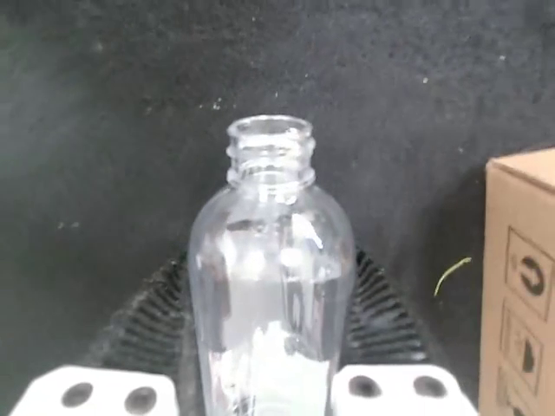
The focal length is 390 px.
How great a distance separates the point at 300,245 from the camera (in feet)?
0.329

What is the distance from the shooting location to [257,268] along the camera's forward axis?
0.097m

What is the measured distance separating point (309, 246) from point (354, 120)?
0.185 ft

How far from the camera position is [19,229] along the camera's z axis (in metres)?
0.146

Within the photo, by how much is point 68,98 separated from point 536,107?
0.158 metres

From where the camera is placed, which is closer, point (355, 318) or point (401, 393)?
point (401, 393)

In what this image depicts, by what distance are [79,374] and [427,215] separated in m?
0.124

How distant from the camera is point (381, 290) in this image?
0.105 m

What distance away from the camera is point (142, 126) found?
0.439ft

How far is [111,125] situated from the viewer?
133 mm

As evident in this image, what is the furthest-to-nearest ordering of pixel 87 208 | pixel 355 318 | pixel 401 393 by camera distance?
pixel 87 208
pixel 355 318
pixel 401 393

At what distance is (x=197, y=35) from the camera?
0.125 m

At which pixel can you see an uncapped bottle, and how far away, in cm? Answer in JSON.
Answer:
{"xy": [270, 199], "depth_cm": 10.2}

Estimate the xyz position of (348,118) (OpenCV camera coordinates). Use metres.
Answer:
(0.026, -0.029, 0.136)

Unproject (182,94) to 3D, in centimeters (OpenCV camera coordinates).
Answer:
(-3.0, -3.6, 13.1)

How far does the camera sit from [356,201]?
0.482 feet

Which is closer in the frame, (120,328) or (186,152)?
(120,328)

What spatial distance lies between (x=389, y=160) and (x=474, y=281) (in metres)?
0.065
